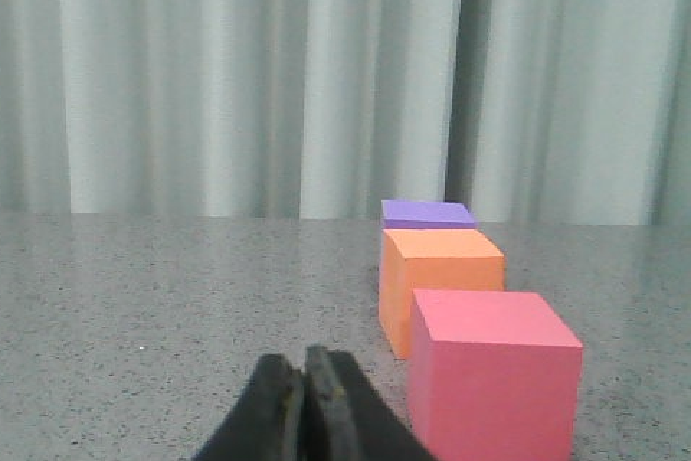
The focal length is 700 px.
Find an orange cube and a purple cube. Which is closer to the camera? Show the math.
Orange cube: at (459, 260), depth ≈ 39.1 cm
Purple cube: at (398, 213), depth ≈ 49.3 cm
Compare the depths: 39.1 < 49.3
Answer: orange cube
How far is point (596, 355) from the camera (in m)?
0.418
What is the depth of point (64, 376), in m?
0.375
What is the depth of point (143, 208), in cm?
74.3
